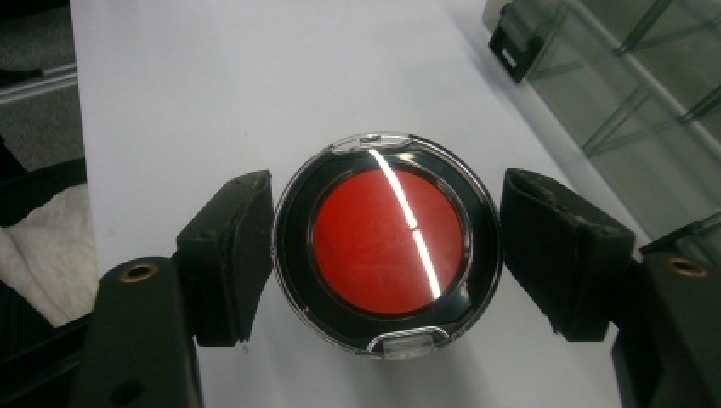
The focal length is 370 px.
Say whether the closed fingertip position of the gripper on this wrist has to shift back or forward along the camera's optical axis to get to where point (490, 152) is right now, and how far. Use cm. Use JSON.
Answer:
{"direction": "forward", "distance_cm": 5.2}

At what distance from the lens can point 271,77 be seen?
18.4 cm

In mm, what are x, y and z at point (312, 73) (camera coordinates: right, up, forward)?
(-24, 65, 185)

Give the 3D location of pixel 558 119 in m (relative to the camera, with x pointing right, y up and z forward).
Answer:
(0.093, 0.039, 0.172)

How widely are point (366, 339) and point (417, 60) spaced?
6.02 inches

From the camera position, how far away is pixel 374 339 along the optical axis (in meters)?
0.083

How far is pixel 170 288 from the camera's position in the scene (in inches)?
2.45

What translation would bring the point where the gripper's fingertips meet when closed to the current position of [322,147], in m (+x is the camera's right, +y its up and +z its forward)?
(-0.026, 0.032, 0.052)

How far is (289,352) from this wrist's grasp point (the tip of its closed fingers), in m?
0.057

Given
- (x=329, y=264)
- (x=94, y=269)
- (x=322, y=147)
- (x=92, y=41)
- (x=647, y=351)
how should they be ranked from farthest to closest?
(x=94, y=269), (x=92, y=41), (x=322, y=147), (x=329, y=264), (x=647, y=351)

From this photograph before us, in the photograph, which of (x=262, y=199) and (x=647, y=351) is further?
(x=262, y=199)

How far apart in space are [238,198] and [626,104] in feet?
0.462

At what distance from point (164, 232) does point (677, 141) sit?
18.7 cm

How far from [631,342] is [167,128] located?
0.594ft

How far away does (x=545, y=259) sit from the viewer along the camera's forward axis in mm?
81

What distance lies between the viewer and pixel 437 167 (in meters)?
0.093

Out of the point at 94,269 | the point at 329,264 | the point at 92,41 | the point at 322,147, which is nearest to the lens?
the point at 329,264

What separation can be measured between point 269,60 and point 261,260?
0.449ft

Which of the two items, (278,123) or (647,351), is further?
(278,123)

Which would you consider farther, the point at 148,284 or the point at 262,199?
the point at 262,199

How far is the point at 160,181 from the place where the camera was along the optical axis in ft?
0.511

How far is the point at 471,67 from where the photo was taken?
0.189 meters

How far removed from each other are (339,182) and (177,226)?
8.8cm

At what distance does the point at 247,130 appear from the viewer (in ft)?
0.552

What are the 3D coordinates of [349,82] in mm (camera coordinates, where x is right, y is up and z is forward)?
(-5, 60, 183)

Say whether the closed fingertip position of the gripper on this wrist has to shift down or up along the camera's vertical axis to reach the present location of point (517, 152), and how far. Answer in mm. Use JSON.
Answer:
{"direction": "up", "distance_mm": 30}

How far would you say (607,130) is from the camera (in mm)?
147
